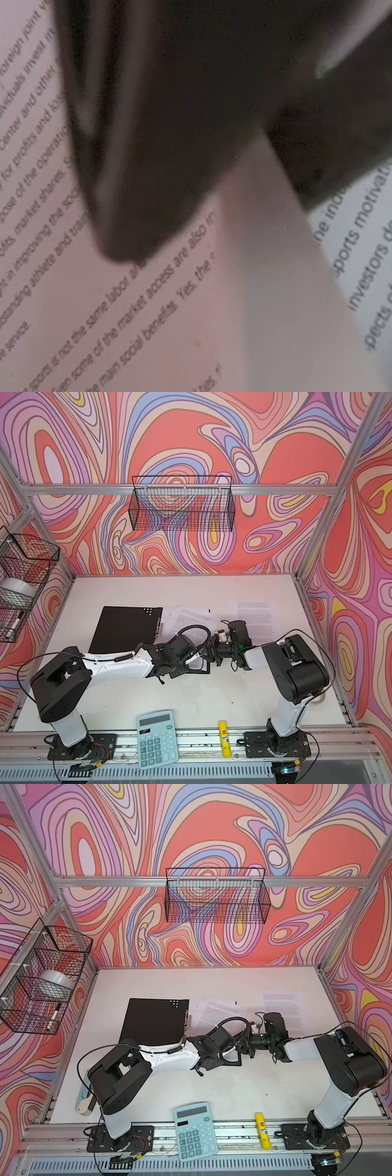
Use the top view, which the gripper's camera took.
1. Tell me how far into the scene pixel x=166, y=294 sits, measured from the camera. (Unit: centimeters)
Approx. 13.2 centimeters
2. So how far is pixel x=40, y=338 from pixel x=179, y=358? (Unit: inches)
Approx. 1.7 inches
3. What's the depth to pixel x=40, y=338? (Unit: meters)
Approx. 0.154 meters
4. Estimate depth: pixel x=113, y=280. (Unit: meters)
Approx. 0.140 meters
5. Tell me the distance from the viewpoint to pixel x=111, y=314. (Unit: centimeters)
Approx. 14.1 centimeters
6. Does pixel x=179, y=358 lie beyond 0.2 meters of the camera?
No
